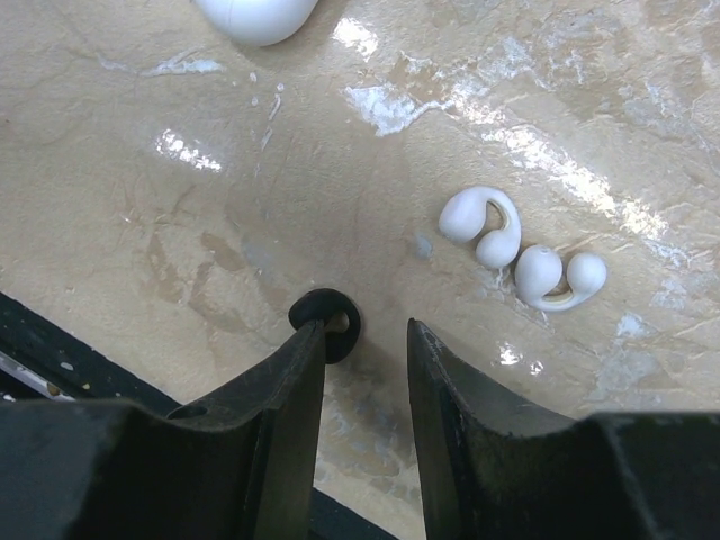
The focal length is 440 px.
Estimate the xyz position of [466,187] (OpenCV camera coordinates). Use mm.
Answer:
(32, -30, 147)

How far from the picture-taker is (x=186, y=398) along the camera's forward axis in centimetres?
17.9

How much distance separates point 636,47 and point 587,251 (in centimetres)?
6.3

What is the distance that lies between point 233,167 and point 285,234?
0.030m

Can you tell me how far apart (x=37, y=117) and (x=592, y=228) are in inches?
7.93

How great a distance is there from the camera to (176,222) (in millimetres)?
164

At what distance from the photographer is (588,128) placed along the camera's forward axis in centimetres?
13.8

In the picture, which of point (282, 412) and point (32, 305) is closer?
point (282, 412)

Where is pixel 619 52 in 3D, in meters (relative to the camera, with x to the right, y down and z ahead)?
(0.076, -0.068, 0.133)

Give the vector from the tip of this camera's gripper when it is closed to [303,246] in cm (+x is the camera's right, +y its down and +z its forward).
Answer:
(-2.2, -2.9, 1.0)

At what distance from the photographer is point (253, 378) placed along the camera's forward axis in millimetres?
93

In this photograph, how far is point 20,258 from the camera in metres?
0.176

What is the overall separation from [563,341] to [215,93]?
0.486 feet

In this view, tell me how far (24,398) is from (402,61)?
0.682ft

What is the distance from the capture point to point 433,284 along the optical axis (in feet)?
0.512

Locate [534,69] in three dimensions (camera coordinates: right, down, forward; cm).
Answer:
(5.2, -6.5, 13.7)

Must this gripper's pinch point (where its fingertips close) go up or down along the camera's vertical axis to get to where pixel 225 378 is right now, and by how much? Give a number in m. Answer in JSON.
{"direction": "down", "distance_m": 0.023}

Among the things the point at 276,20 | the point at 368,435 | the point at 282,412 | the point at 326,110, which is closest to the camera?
the point at 282,412

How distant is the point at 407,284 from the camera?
0.516ft

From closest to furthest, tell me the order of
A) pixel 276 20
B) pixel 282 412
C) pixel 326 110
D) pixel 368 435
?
pixel 282 412 → pixel 276 20 → pixel 326 110 → pixel 368 435

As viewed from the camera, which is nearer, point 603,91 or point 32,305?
point 603,91

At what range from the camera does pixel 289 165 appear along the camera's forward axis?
15.3 centimetres

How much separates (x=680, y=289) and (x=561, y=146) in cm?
6.2

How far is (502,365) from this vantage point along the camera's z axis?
0.522 feet

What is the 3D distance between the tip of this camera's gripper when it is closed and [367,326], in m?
0.013

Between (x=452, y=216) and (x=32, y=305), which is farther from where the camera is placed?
(x=32, y=305)

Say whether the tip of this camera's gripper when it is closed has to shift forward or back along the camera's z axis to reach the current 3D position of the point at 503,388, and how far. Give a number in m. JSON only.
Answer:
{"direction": "back", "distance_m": 0.062}
